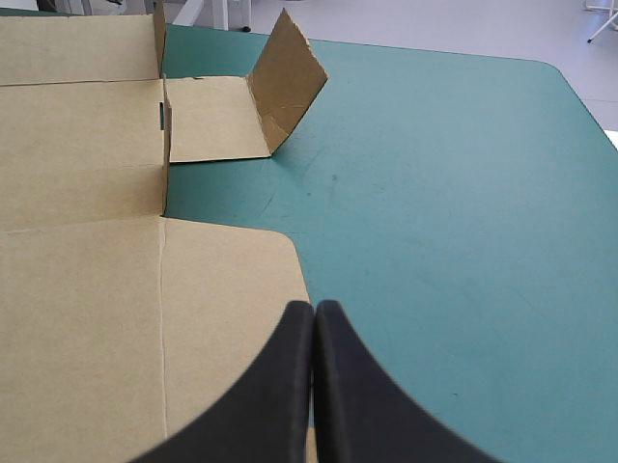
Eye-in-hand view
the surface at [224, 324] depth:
0.317 m
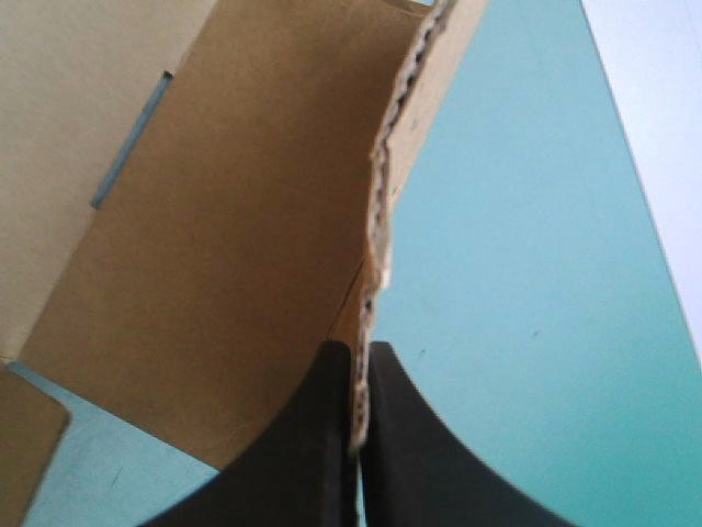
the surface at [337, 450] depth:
0.079 m
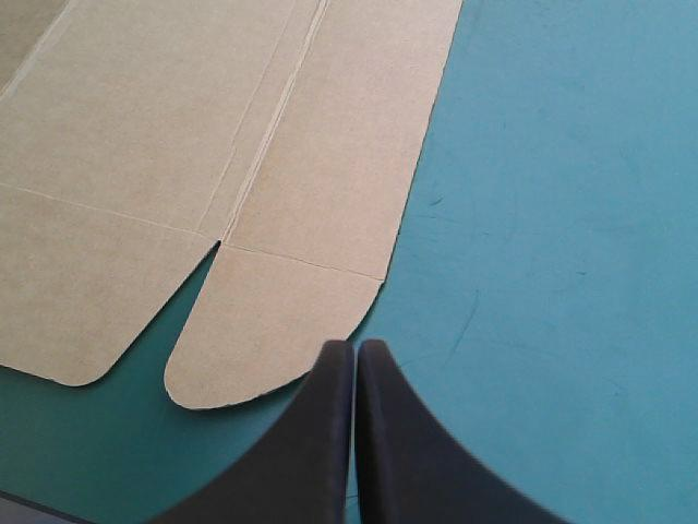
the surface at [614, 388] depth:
0.265 m
